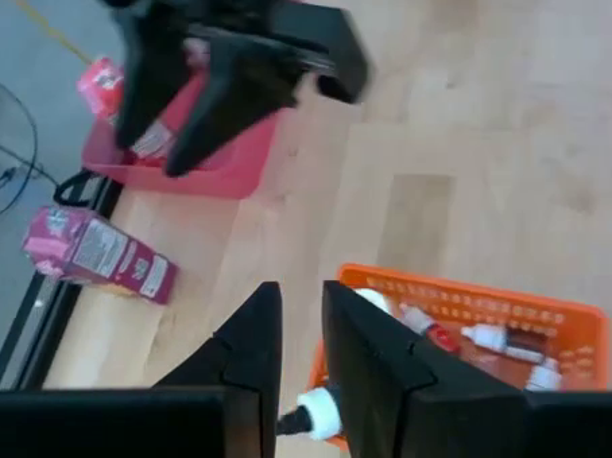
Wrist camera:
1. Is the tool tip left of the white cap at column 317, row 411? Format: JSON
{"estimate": true}
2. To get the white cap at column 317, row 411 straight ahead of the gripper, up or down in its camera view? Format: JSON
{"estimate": "down"}
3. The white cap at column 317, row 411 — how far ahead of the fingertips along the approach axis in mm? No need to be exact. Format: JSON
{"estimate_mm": 101}
